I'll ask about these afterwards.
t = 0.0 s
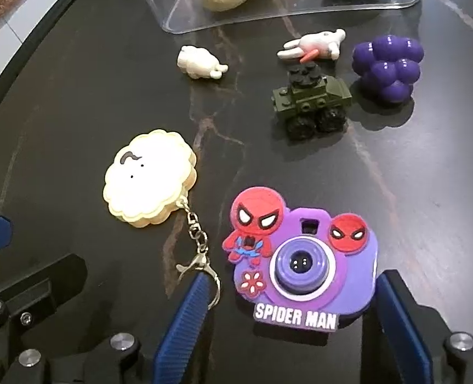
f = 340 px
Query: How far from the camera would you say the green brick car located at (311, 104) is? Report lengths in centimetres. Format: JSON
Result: {"estimate_cm": 15.8}
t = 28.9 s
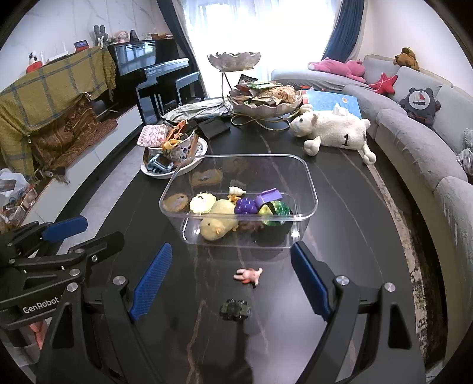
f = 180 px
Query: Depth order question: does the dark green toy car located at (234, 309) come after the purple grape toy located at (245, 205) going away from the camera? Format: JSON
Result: {"estimate": false}
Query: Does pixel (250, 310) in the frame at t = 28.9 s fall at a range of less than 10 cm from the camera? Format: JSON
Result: {"estimate": false}
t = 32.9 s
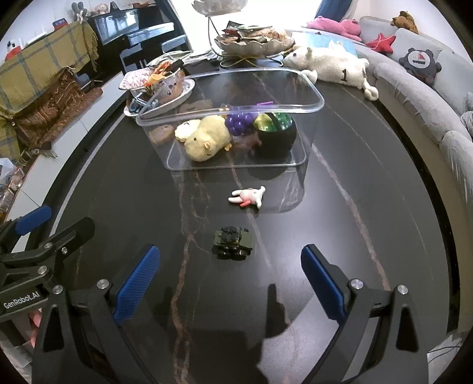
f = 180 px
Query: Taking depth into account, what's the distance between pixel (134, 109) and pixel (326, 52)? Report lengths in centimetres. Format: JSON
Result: {"estimate_cm": 55.0}
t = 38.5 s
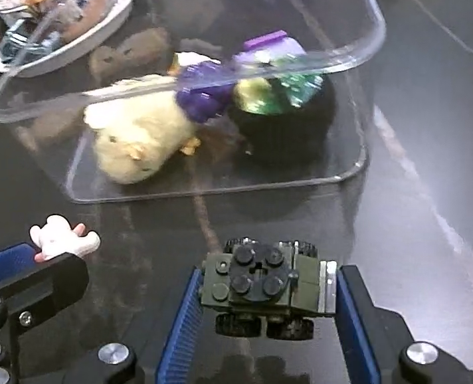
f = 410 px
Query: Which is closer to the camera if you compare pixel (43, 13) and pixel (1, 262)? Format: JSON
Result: {"estimate": "pixel (1, 262)"}
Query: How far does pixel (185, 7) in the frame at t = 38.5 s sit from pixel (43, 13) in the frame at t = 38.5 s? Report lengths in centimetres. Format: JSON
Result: {"estimate_cm": 20.8}
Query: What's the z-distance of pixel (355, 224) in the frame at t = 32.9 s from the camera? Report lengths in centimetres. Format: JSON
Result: {"estimate_cm": 18.8}
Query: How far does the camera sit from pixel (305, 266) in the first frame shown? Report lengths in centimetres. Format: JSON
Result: {"estimate_cm": 11.8}
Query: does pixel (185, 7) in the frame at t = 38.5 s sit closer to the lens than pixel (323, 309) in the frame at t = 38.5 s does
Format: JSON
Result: {"estimate": false}
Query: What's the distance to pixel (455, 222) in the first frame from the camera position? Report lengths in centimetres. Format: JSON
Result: {"estimate_cm": 12.8}
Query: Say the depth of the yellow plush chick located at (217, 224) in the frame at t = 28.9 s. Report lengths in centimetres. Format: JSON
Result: {"estimate_cm": 29.4}
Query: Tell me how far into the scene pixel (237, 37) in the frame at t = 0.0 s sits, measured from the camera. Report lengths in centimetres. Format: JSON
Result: {"estimate_cm": 23.6}
